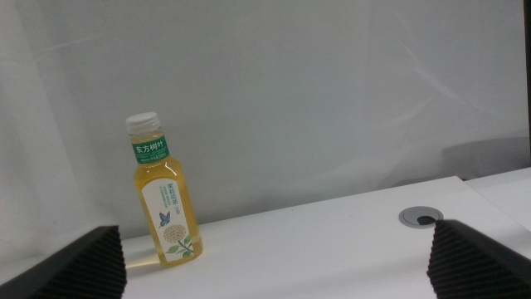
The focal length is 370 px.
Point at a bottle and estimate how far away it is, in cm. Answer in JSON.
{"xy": [159, 178], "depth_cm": 48.5}
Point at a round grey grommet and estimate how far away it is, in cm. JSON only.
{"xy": [417, 217], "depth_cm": 53.4}
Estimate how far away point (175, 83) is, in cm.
56.6
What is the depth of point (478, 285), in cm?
9.2
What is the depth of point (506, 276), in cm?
8.2
